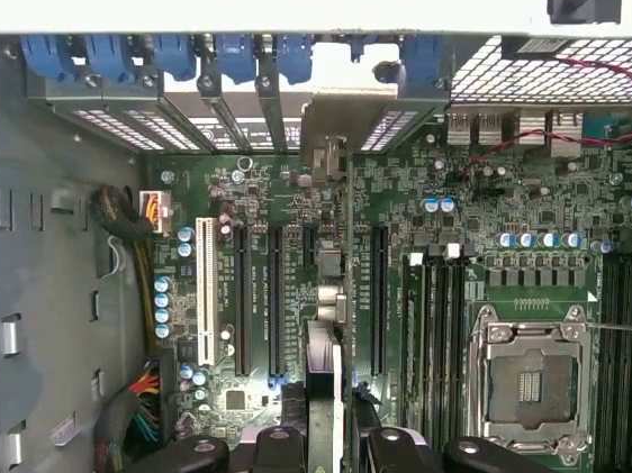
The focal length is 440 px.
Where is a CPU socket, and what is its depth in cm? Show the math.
Position in the image: (527, 392)
Edge pixels: (468, 385), (588, 385)
Span in the image = 588 - 468 = 120 px
True span ~ 7.6 cm
Depth = focal length * true span / span in the image = 440 * 7.6 / 120 = 27.9 cm
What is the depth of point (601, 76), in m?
0.18
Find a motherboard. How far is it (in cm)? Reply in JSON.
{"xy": [493, 274], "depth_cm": 26.3}
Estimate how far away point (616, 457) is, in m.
0.27
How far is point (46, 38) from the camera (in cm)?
13.6
